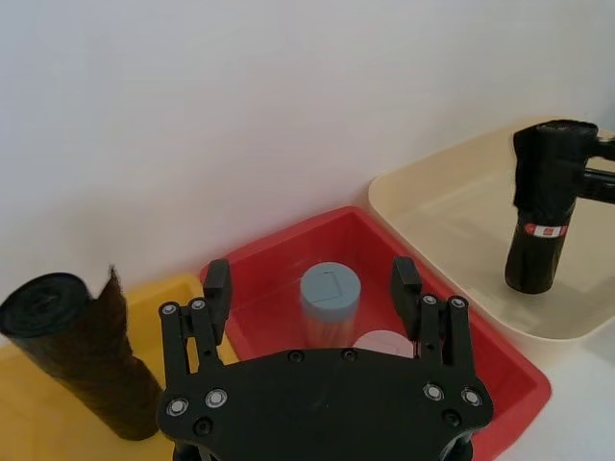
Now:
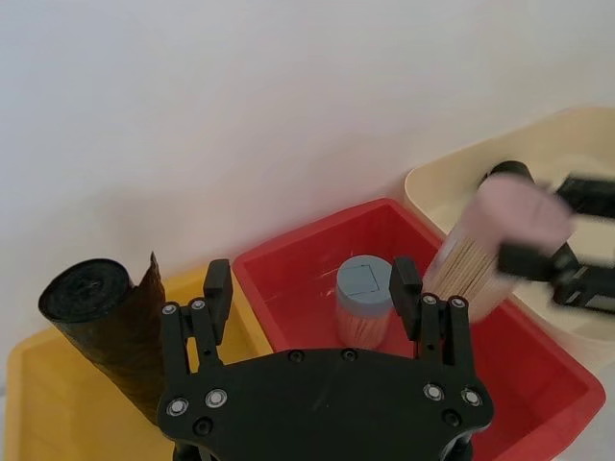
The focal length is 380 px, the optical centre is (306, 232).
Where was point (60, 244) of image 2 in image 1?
[17, 258]
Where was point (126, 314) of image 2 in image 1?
[85, 327]
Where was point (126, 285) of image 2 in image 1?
[84, 299]
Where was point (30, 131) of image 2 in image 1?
out of view
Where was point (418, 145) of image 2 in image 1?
[380, 154]
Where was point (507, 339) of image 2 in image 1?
hidden
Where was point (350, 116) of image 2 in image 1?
[312, 128]
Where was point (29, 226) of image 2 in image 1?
out of view
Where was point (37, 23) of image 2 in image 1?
out of view
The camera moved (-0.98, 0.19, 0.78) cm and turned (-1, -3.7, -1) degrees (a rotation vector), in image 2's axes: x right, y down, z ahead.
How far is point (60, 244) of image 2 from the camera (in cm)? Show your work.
In image 1: (17, 258)
Lens distortion: small
With the camera's turn undone = (17, 258) rotated by (1, 3.7, 1) degrees = (54, 246)
Shift in x = 54 - 60 = -6 px, too small to triangulate
Estimated depth ~ 27.8 cm
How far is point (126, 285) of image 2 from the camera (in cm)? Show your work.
In image 1: (84, 299)
Lens distortion: small
With the camera's turn undone = (84, 299) rotated by (1, 3.7, 1) degrees = (115, 286)
Shift in x = 115 - 126 = -11 px
Pixels from centre = 115 - 306 = -191 px
Depth = (focal length * move right - pixels from centre * move ahead) / shift = (380 * (-0.98) - (-191) * 0.78) / (-11) = (-372.4 - (-148.98)) / (-11) = -223.42 / (-11) = 20.3 cm
